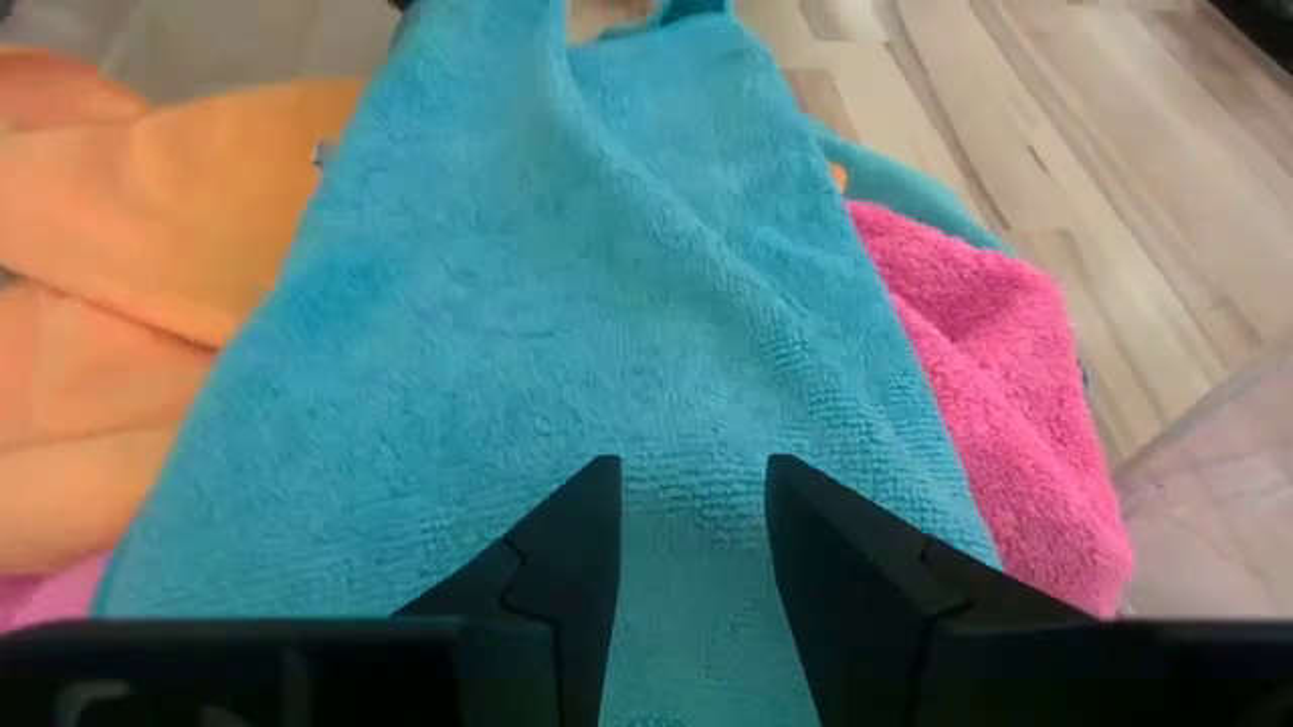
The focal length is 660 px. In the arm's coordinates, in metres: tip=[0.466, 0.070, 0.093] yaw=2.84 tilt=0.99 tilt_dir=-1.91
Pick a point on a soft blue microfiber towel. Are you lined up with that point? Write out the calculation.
Soft blue microfiber towel: at (580, 289)
Spot straight below the gripper: (689, 521)
Error right in the image ~ -0.024 m
Error up in the image ~ 0.063 m
Image right, in the arm's axes = (cos(yaw), sin(yaw)) = (cos(2.84), sin(2.84)) = (-0.955, 0.297)
Image up, in the arm's axes = (-sin(yaw), cos(yaw)) = (-0.297, -0.955)
Move = error right * image right + error up * image up = -0.024 * (-0.955, 0.297) + 0.063 * (-0.297, -0.955) = (0.004, -0.067) m
New position = tip + move = (0.466, 0.070) + (0.004, -0.067) = (0.470, 0.003) m
Distance to move = sqrt(0.004**2 + (-0.067)**2) = 0.067 m
Lined up (within 0.02 m)? 0.067 >= 0.02, so no
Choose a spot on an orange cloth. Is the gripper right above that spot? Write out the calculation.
Orange cloth: at (150, 194)
Spot straight below the gripper: (689, 521)
Error right in the image ~ -0.194 m
Error up in the image ~ 0.151 m
Image right, in the arm's axes = (cos(yaw), sin(yaw)) = (cos(2.84), sin(2.84)) = (-0.955, 0.297)
Image up, in the arm's axes = (-sin(yaw), cos(yaw)) = (-0.297, -0.955)
Move = error right * image right + error up * image up = -0.194 * (-0.955, 0.297) + 0.151 * (-0.297, -0.955) = (0.140, -0.202) m
New position = tip + move = (0.466, 0.070) + (0.140, -0.202) = (0.606, -0.132) m
Distance to move = sqrt(0.140**2 + (-0.202)**2) = 0.246 m
Lined up (within 0.02 m)? 0.246 >= 0.02, so no
